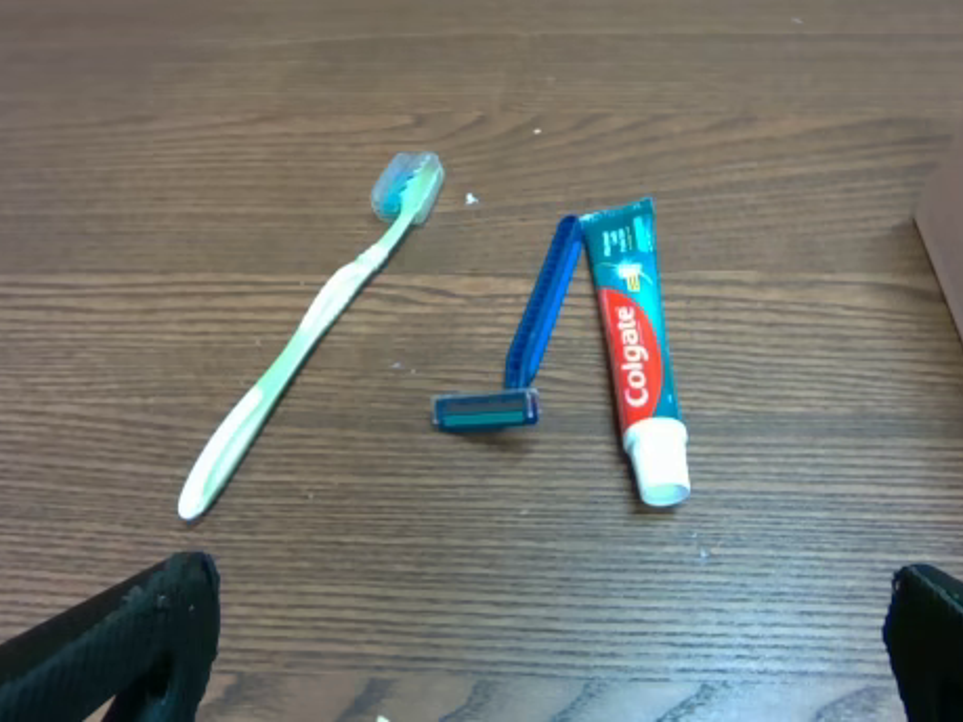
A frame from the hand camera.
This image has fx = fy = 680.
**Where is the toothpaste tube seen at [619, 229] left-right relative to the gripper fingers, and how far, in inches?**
About 1.0 inches right, I think.

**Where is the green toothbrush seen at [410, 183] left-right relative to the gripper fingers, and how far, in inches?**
About 2.7 inches left, I think.

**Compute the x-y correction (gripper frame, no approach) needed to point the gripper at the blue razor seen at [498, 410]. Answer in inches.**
Shift 0.8 inches left and 2.1 inches down.

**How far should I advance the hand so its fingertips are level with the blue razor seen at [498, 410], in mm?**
The blue razor seen at [498, 410]: 135 millimeters.

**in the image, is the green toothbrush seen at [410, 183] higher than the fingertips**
Yes.

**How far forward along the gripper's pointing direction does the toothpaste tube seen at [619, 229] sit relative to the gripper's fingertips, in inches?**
Approx. 8.5 inches.

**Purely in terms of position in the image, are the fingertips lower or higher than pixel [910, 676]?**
In the image, the fingertips appear higher than pixel [910, 676].

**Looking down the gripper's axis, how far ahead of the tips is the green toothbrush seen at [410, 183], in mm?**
It's 245 millimeters.

